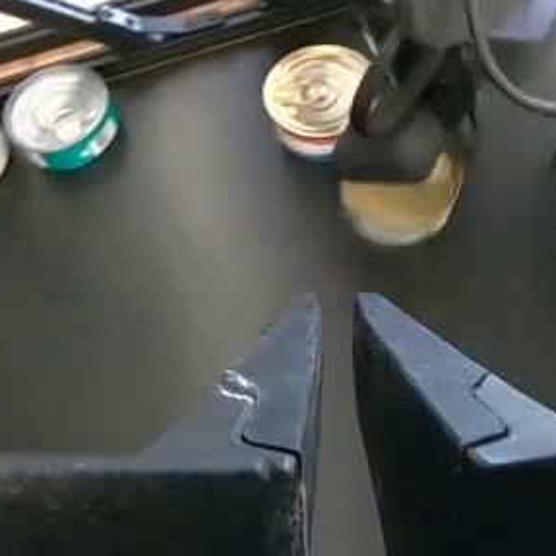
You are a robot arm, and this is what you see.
Measured across, the teal-banded tin located at (61, 115) comes to 8.5 cm.
From where the picture was taken, the teal-banded tin located at (61, 115) is about 51.0 cm away.
The distance between the lens and the gold-lidded can located at (396, 212) is 46.3 cm.
